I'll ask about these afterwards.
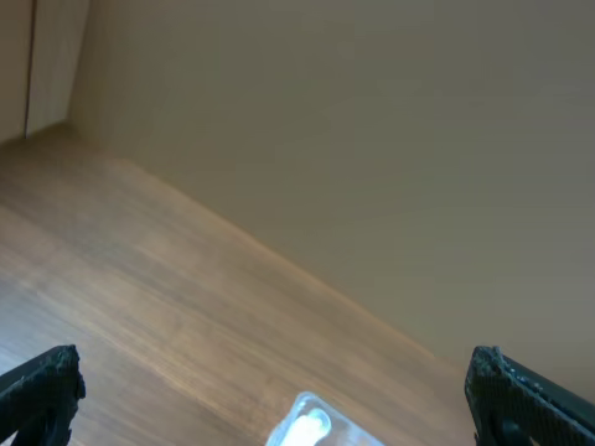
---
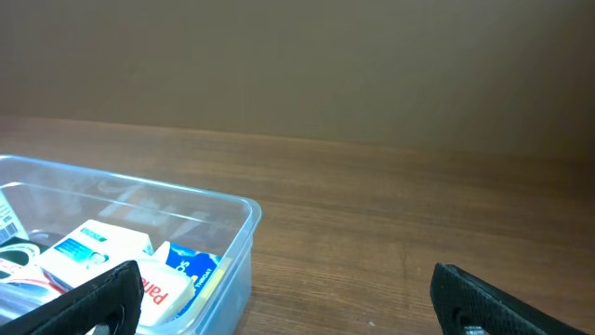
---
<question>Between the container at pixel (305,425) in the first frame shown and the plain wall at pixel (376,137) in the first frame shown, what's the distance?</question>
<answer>Just about 44.8 centimetres.</answer>
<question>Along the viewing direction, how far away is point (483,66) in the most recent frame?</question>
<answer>Looks like 50.8 centimetres.</answer>
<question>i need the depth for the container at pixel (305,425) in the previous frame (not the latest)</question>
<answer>Roughly 48.6 centimetres.</answer>
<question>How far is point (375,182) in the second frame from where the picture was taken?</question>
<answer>Point (375,182) in the second frame sits about 48.7 centimetres away.</answer>
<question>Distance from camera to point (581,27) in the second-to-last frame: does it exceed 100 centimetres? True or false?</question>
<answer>false</answer>
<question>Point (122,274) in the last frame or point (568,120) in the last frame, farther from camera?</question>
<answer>Farther: point (568,120) in the last frame</answer>
